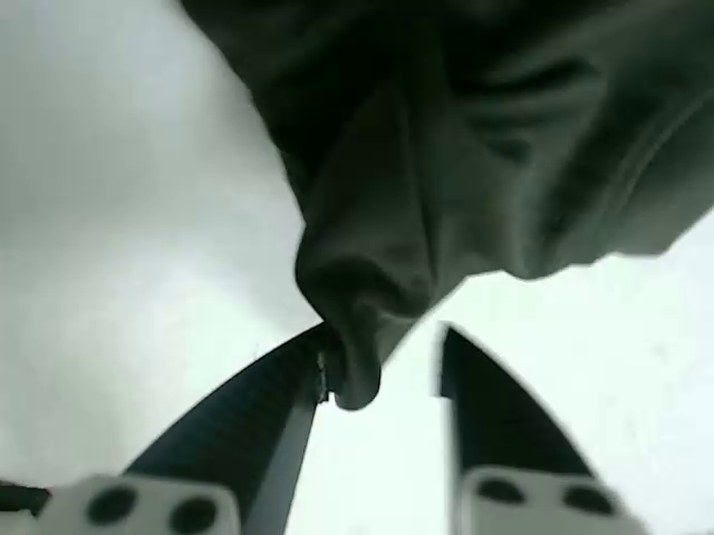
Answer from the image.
far object the spot at column 544, row 137 vs the spot at column 338, row 419:
The spot at column 338, row 419.
far object the spot at column 111, row 159 vs the spot at column 514, row 339:
The spot at column 514, row 339.
far object the spot at column 314, row 48 vs the spot at column 77, row 373:
The spot at column 77, row 373.
